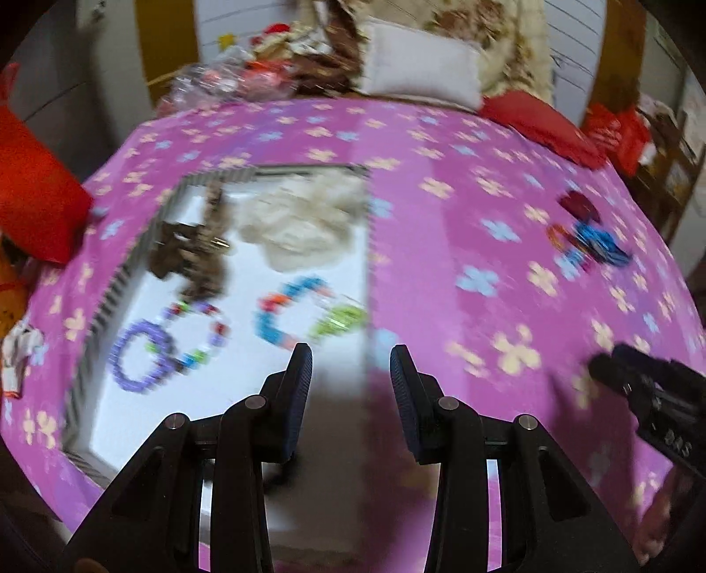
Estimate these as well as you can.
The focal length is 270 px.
In terms of distance to the camera, which is greater: pixel (214, 145) or pixel (301, 485)?
Pixel (214, 145).

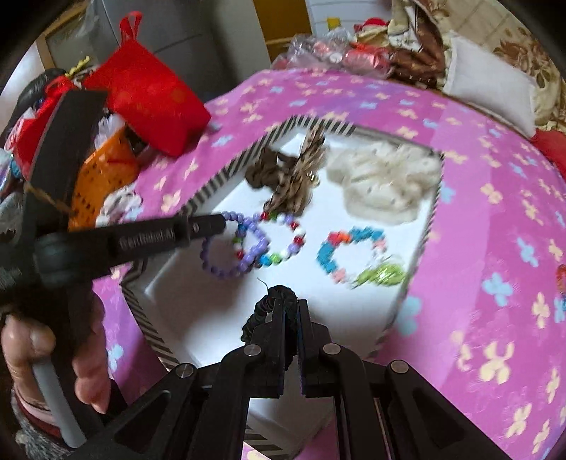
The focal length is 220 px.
In terms of distance to the camera, which is greater: pixel (218, 369) or pixel (330, 91)?
Pixel (330, 91).

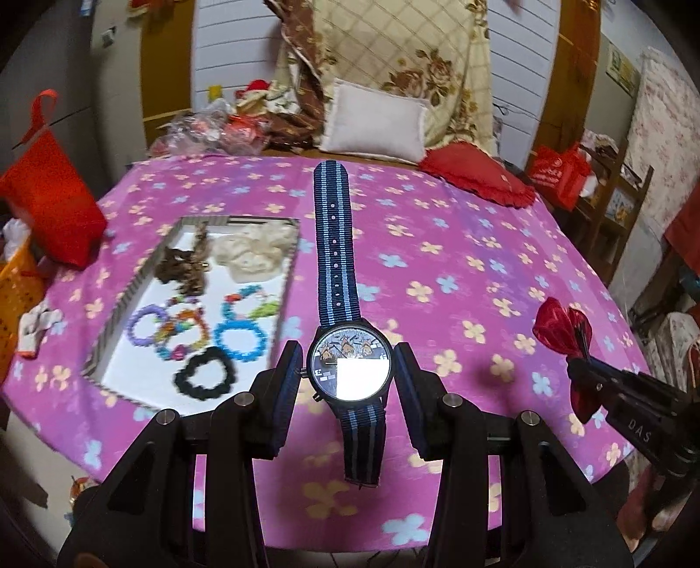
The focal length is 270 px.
In terms of distance to the camera, which is greater: pixel (487, 253) or pixel (189, 321)?
Pixel (487, 253).

